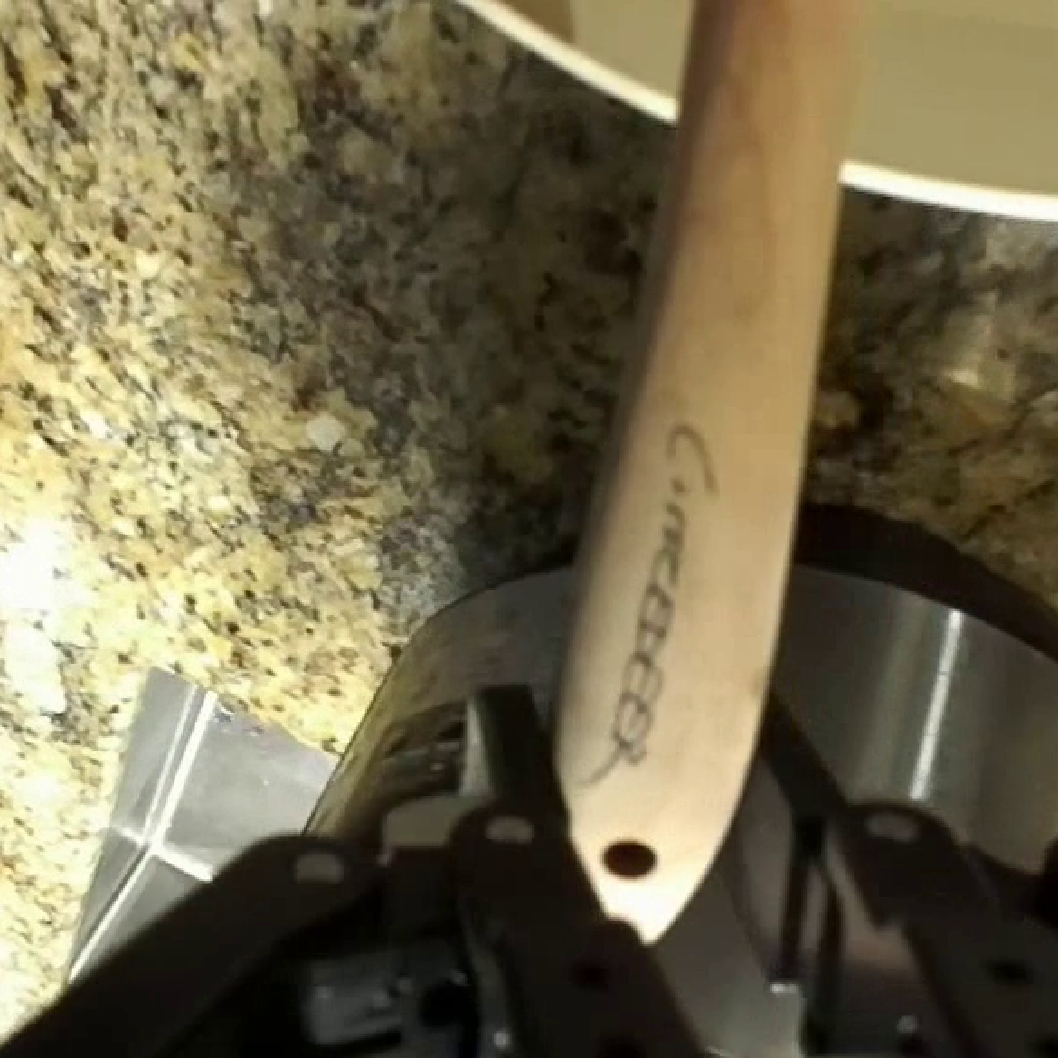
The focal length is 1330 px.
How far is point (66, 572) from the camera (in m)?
0.551
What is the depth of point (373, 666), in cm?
51.5
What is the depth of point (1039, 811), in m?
0.305
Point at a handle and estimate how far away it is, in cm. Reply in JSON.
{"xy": [704, 481], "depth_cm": 14.8}
